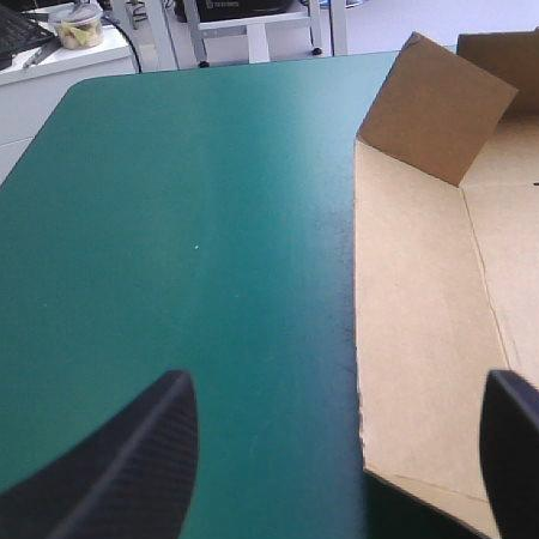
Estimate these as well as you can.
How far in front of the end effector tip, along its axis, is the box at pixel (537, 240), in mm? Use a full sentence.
The fingertips would draw level with the box after a forward move of 304 millimetres.
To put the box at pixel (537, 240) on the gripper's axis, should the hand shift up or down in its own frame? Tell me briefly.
The gripper should go down.
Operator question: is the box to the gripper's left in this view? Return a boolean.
False
